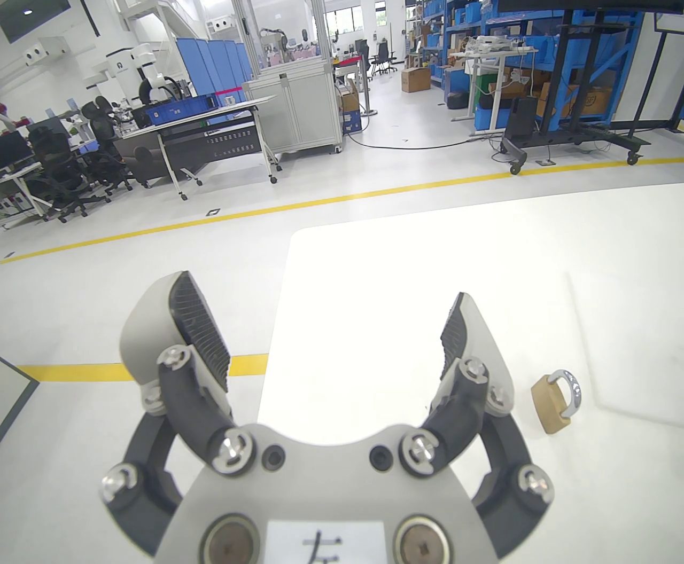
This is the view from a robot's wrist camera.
What depth does the camera see pixel (x=417, y=290) at?
a) 0.37 meters
b) 0.20 meters
c) 1.22 meters
d) 0.67 meters
a
Which of pixel (x=148, y=198) and pixel (x=366, y=337) is at the front, depth-wise?
a) pixel (x=148, y=198)
b) pixel (x=366, y=337)
b
How much more distant than pixel (x=282, y=211) is pixel (x=371, y=103)?
a) 4.77 meters
b) 2.62 meters
c) 8.67 meters
b
So how far away from us is pixel (x=91, y=256) in this picture?
a) 2.29 meters
b) 4.21 meters
c) 1.24 meters
a
Give the depth of pixel (x=137, y=208) relative to the camera.
a) 2.96 meters
b) 5.60 meters
a
